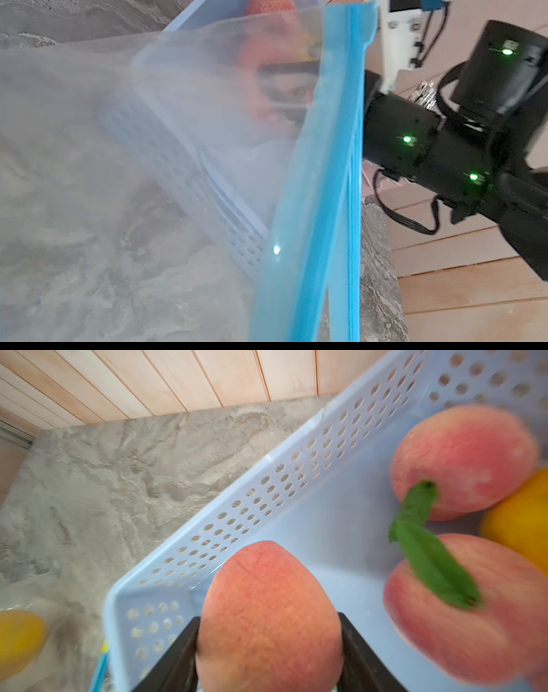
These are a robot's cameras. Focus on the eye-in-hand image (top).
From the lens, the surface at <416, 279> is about 68.8 centimetres away.
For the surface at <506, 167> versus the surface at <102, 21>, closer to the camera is the surface at <506, 167>.
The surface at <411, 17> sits 31.5 centimetres from the camera.
